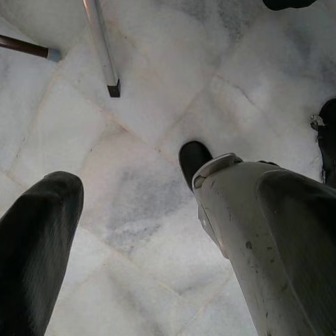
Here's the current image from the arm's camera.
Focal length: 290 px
* **camera range to the white marble floor seen at [157, 92] (cm):** 59.6
* **camera depth of the spot at [61, 60] (cm):** 59.0
* **larger camera distance the spot at [147, 277] or the spot at [198, 15]:** spot at [147, 277]
